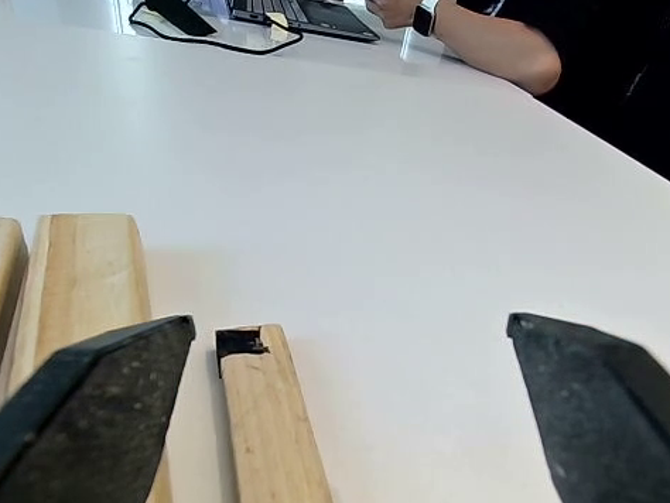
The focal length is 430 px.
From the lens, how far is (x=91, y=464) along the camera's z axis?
0.06 metres

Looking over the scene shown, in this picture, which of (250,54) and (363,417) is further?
(250,54)

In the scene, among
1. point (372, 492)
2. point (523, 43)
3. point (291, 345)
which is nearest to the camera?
point (372, 492)

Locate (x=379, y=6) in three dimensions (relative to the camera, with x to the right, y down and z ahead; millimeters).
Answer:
(76, -400, 755)

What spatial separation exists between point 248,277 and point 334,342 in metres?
0.06

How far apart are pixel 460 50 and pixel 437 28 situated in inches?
1.97

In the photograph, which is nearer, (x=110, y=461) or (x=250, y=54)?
(x=110, y=461)

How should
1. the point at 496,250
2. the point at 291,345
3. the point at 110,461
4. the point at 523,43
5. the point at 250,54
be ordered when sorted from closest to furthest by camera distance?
the point at 110,461, the point at 291,345, the point at 496,250, the point at 250,54, the point at 523,43

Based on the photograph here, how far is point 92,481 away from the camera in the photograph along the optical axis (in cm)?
6.4

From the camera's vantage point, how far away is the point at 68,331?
13.6 centimetres

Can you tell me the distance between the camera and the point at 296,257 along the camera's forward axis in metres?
0.23

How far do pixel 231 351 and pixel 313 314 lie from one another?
0.05 m

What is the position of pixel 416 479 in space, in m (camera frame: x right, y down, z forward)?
(0.027, 0.075, 0.133)

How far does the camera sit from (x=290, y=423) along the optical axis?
12.6 cm

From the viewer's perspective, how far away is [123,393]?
2.90 inches

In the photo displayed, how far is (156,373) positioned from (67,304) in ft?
0.26

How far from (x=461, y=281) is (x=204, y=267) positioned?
13.4 cm

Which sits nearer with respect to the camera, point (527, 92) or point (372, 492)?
point (372, 492)

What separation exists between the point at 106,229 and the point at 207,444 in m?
0.09

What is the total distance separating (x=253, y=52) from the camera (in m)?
0.53

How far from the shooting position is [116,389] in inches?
2.81

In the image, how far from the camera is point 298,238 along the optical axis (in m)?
0.24

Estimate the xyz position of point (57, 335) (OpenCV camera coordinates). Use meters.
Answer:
(-0.083, 0.026, 0.134)
